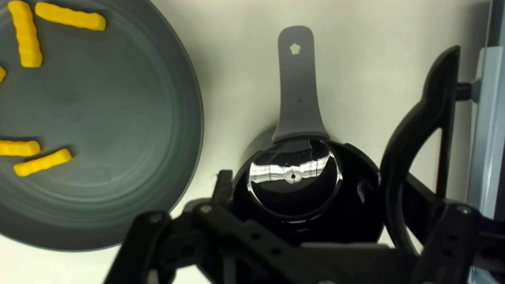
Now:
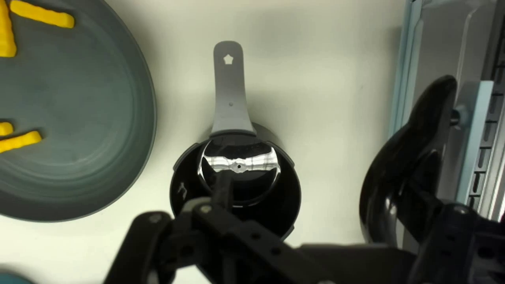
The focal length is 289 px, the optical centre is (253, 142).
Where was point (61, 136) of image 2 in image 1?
[93, 152]
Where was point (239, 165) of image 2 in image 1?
[293, 174]
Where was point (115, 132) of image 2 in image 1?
[153, 145]
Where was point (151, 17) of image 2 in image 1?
[190, 13]
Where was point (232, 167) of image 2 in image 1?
[285, 176]
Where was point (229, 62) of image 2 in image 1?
[296, 52]
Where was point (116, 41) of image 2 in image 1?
[153, 41]
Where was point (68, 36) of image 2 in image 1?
[100, 39]
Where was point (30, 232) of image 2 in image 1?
[60, 262]
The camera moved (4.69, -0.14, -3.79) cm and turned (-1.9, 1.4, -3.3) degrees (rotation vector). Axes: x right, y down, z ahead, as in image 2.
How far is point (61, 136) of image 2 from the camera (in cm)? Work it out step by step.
Match in image 1: (93, 152)
Lens distortion: small
Corrected for the turn = (93, 152) rotated by (1.9, -1.4, 3.3) degrees = (84, 133)
Disparity in x = 84 - 61 = 23 px
Pixels from centre = 84 - 253 = -169 px
Depth = (focal length · move right - pixels from centre · move ahead) / disparity = (289 · 4.69 - (-169) · (-3.79)) / 23 = (1355.41 - 640.51) / 23 = 714.9 / 23 = 31.1 cm
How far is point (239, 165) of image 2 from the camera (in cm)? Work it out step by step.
Match in image 1: (293, 174)
Lens distortion: small
Corrected for the turn = (293, 174) rotated by (1.9, -1.4, 3.3) degrees = (284, 166)
Disparity in x = 284 - 239 = 45 px
Pixels from centre = 284 - 253 = 31 px
Depth = (focal length · move right - pixels from centre · move ahead) / disparity = (289 · 4.69 - 31 · (-3.79)) / 45 = (1355.41 - (-117.49)) / 45 = 1472.9 / 45 = 32.7 cm
